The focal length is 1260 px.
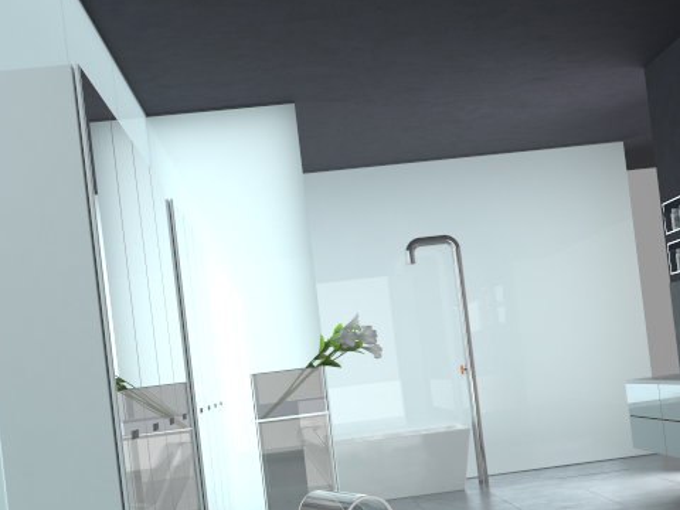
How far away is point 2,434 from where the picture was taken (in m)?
4.27

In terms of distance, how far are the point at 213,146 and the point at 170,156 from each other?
37cm

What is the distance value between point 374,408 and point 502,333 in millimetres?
1747

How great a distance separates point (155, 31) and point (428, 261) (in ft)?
22.5

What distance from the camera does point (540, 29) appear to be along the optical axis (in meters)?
9.41

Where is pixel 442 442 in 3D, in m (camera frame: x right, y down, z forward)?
(1.10, 2.02, 13.40)

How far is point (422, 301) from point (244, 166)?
4.39 metres

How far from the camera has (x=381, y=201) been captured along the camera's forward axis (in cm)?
1482

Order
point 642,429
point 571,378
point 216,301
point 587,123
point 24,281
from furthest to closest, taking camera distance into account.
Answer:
point 571,378 → point 587,123 → point 216,301 → point 642,429 → point 24,281

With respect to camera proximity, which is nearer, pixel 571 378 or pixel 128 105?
pixel 128 105

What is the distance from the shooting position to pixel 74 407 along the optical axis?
4292mm

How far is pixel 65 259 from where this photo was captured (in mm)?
4337

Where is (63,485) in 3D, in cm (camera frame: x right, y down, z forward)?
(-93, 78, 427)

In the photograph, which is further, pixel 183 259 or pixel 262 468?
pixel 262 468

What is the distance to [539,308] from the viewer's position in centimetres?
1476

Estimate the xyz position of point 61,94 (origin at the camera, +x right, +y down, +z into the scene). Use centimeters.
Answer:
(-94, -54, 439)

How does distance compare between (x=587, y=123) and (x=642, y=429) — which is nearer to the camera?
(x=642, y=429)

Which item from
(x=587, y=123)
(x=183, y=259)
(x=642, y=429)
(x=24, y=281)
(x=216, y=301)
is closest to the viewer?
(x=24, y=281)

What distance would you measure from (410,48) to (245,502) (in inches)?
159

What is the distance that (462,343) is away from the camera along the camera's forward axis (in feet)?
45.8

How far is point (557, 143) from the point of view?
14753 millimetres

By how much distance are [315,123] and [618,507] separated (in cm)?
457

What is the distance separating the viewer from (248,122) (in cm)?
1097
